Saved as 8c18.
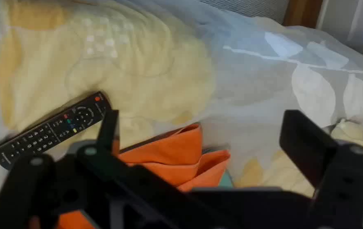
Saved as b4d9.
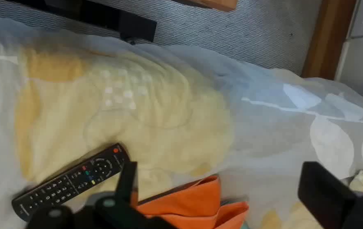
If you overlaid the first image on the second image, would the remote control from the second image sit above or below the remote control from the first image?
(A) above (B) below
B
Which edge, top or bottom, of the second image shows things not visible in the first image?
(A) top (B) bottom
A
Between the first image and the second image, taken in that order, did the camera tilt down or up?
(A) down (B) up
B
